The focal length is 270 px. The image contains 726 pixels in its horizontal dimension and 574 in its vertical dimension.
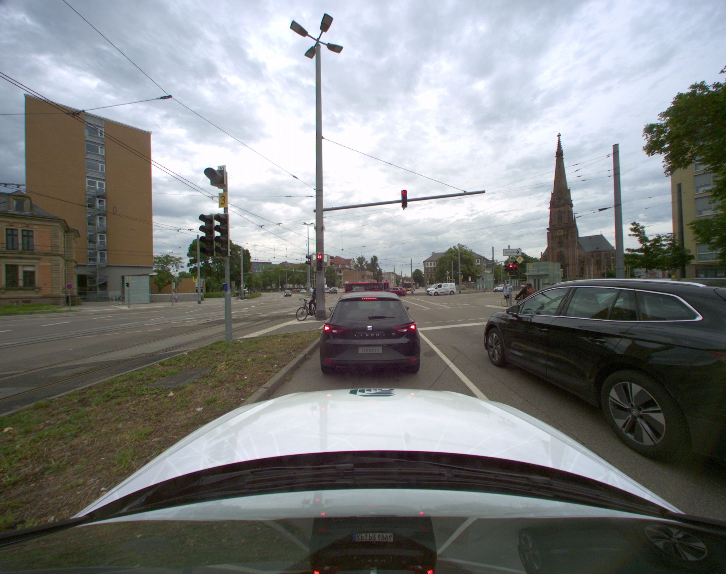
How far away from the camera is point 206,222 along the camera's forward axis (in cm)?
697

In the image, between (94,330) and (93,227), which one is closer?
(94,330)

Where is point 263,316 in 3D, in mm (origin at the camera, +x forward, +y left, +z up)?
(16500, 6319, -1869)

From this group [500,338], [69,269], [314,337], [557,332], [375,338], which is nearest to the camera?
[557,332]

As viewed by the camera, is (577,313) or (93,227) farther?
(93,227)

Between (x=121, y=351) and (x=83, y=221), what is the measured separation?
230 ft

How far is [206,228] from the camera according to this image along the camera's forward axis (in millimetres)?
7000

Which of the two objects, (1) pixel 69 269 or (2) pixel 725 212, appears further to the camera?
(1) pixel 69 269

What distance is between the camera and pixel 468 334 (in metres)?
8.64

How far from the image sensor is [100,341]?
9108 millimetres

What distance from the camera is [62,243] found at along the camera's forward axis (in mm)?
36890

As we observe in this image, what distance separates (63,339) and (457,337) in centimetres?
1418

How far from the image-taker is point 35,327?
547 inches

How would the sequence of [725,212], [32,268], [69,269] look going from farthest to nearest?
[69,269] > [32,268] > [725,212]

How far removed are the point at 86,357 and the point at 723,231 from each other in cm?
4263

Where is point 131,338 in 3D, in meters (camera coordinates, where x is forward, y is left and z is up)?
(9.39, 8.16, -1.82)

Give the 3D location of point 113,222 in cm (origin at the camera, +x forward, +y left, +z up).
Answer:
(5755, 5406, 1309)

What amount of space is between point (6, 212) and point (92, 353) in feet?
139

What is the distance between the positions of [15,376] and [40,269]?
4262 cm

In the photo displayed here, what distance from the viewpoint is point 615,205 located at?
57.5ft

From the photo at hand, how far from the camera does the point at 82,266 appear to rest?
5454cm

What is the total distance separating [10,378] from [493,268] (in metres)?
59.3

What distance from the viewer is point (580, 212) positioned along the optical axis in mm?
18511
